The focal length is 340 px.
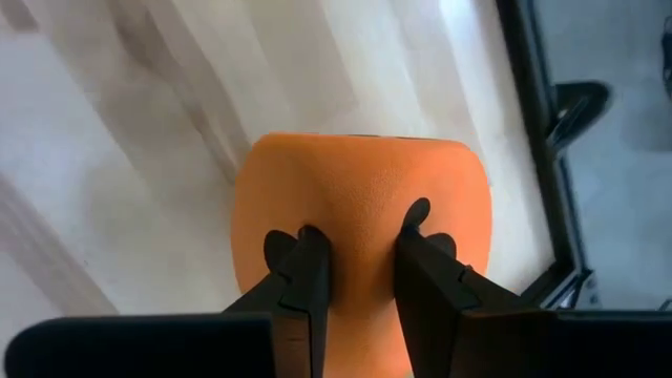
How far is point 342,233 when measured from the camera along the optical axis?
0.302 feet

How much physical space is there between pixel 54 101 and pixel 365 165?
0.151 meters

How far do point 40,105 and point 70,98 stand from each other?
0.039ft

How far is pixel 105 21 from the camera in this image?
15.8 cm

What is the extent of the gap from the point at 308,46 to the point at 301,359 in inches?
7.21

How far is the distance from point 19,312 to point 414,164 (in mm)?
191

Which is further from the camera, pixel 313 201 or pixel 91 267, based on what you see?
pixel 91 267

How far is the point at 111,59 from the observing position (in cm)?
16.1

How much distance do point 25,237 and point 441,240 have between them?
0.598 feet

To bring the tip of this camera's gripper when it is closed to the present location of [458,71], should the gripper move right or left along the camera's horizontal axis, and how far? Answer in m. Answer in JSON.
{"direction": "right", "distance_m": 0.081}

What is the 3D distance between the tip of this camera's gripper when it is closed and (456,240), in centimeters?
3.6

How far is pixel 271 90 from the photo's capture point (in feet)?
0.642

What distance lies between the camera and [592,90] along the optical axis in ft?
0.925

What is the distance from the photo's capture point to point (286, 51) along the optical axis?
197mm

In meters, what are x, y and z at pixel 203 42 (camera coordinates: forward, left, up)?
(0.177, 0.069, 0.076)

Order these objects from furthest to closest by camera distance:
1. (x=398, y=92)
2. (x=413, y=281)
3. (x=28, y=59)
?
(x=398, y=92) → (x=28, y=59) → (x=413, y=281)

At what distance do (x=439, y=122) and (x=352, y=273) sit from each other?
7.47 inches

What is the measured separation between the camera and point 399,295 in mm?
93

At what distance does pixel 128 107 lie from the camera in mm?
167

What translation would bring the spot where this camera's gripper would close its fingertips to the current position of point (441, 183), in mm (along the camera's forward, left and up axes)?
(0, -23, 20)

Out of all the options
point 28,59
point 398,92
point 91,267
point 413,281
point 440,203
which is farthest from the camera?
point 398,92

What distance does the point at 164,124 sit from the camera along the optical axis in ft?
0.572

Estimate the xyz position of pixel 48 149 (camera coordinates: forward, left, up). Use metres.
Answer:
(0.155, 0.131, 0.017)

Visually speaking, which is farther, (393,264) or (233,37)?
(233,37)

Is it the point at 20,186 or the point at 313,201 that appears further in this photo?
the point at 20,186

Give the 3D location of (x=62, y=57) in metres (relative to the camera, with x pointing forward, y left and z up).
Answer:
(0.153, 0.123, 0.059)

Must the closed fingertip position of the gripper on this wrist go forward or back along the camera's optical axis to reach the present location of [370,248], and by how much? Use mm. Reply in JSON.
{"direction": "back", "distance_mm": 18}
